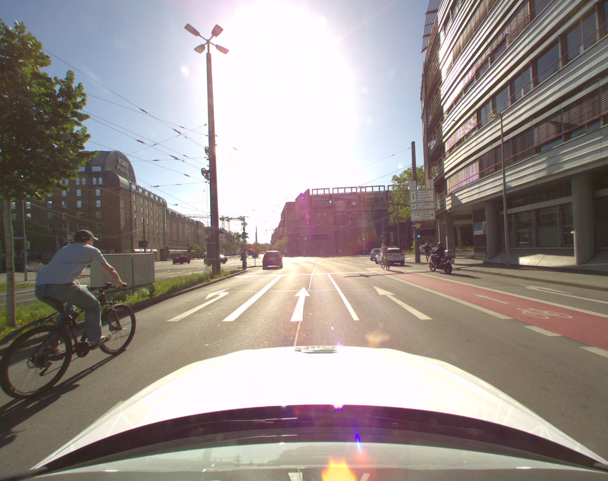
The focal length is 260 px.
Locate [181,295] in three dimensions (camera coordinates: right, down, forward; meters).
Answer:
(-4.37, 1.93, 9.27)

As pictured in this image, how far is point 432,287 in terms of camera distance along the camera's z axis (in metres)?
9.33

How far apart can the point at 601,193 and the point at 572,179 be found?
3.70 ft

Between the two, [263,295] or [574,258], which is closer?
[263,295]

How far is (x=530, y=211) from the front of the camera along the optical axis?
588 inches

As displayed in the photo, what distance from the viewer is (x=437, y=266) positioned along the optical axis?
14582 mm

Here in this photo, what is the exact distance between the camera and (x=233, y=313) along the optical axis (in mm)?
6266

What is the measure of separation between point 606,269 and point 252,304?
45.2 ft

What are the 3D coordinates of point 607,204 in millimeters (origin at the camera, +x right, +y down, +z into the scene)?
(13243, -1552, 10887)

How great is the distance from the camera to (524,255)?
14512 mm

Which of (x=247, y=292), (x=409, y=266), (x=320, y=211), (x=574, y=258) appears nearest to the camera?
(x=247, y=292)

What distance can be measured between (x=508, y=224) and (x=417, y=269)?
220 inches

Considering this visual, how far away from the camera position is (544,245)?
13.8 meters

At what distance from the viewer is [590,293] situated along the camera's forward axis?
24.6 feet

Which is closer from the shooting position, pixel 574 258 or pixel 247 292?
pixel 247 292

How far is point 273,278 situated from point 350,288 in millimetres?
5367

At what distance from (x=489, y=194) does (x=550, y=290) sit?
10.4 m

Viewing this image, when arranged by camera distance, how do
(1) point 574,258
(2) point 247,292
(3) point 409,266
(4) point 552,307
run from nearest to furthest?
(4) point 552,307 < (2) point 247,292 < (1) point 574,258 < (3) point 409,266

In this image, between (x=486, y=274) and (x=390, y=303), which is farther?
(x=486, y=274)

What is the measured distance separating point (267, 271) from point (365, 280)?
28.4 feet

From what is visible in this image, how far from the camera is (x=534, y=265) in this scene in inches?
525

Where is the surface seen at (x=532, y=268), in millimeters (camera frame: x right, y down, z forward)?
(11958, 1441, 13100)

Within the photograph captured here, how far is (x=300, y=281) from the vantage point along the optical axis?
12.6 m
